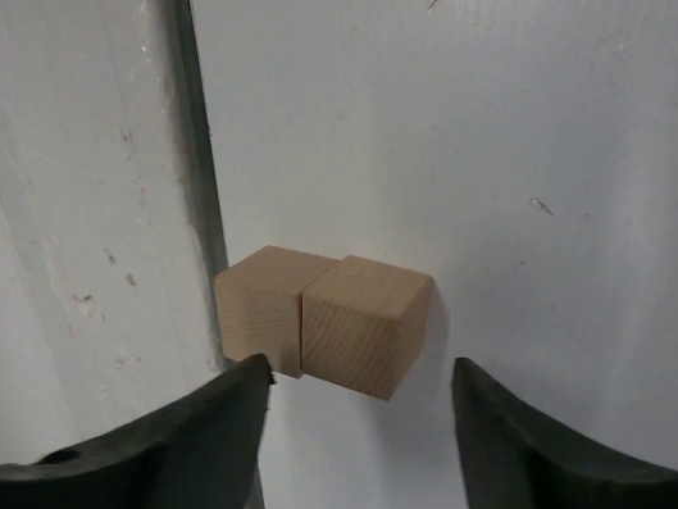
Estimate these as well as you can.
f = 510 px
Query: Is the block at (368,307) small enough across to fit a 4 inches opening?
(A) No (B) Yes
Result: B
